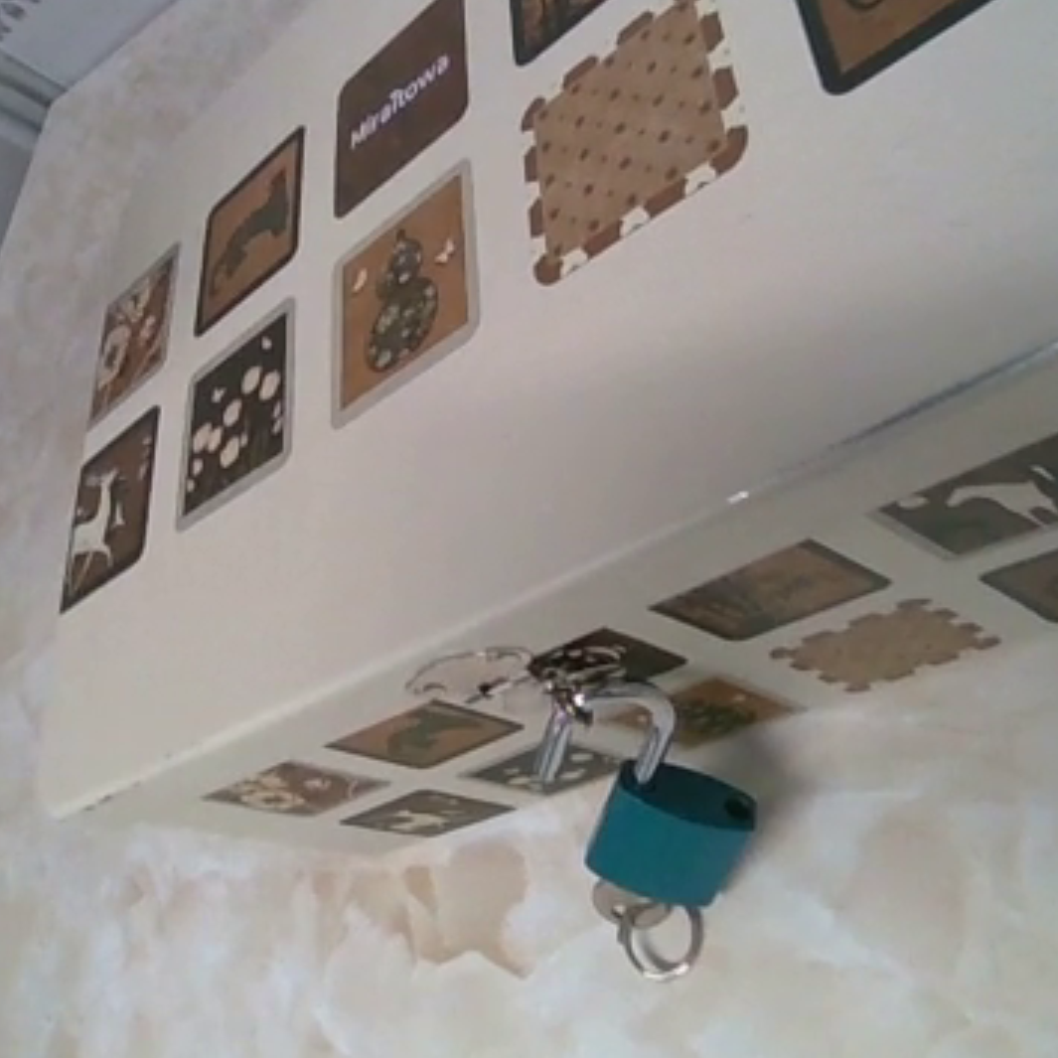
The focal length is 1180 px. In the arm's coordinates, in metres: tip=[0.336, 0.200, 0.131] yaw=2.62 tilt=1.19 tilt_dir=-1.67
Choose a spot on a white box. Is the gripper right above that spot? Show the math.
White box: at (752, 302)
Going straight down, the gripper lands at: (783, 927)
Error right in the picture ~ 0.008 m (measured parallel to the ground, though from here the point appears left of the landing spot)
Error up in the picture ~ 0.072 m
Picture right, in the arm's axes = (cos(yaw), sin(yaw)) = (cos(2.62), sin(2.62)) = (-0.867, 0.498)
Picture up, in the arm's axes = (-sin(yaw), cos(yaw)) = (-0.498, -0.867)
Move = error right * picture right + error up * picture up = 0.008 * (-0.867, 0.498) + 0.072 * (-0.498, -0.867) = (-0.043, -0.058) m
Goal = tip + move = (0.336, 0.200) + (-0.043, -0.058) = (0.293, 0.142) m
Distance to move = sqrt((-0.043)**2 + (-0.058)**2) = 0.072 m
Lined up (within 0.02 m)? 0.072 >= 0.02, so no
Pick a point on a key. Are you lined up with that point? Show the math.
Key: at (645, 922)
Going straight down, the gripper lands at: (783, 927)
Error right in the picture ~ -0.084 m
Error up in the picture ~ 0.020 m
Picture right, in the arm's axes = (cos(yaw), sin(yaw)) = (cos(2.62), sin(2.62)) = (-0.867, 0.498)
Picture up, in the arm's axes = (-sin(yaw), cos(yaw)) = (-0.498, -0.867)
Move = error right * picture right + error up * picture up = -0.084 * (-0.867, 0.498) + 0.020 * (-0.498, -0.867) = (0.063, -0.059) m
Goal = tip + move = (0.336, 0.200) + (0.063, -0.059) = (0.399, 0.141) m
Distance to move = sqrt(0.063**2 + (-0.059)**2) = 0.086 m
Lined up (within 0.02 m)? 0.086 >= 0.02, so no
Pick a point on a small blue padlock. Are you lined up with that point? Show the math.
Small blue padlock: at (672, 838)
Going straight down, the gripper lands at: (783, 927)
Error right in the picture ~ -0.060 m
Error up in the picture ~ 0.028 m
Picture right, in the arm's axes = (cos(yaw), sin(yaw)) = (cos(2.62), sin(2.62)) = (-0.867, 0.498)
Picture up, in the arm's axes = (-sin(yaw), cos(yaw)) = (-0.498, -0.867)
Move = error right * picture right + error up * picture up = -0.060 * (-0.867, 0.498) + 0.028 * (-0.498, -0.867) = (0.038, -0.054) m
Goal = tip + move = (0.336, 0.200) + (0.038, -0.054) = (0.374, 0.146) m
Distance to move = sqrt(0.038**2 + (-0.054)**2) = 0.066 m
Lined up (within 0.02 m)? 0.066 >= 0.02, so no
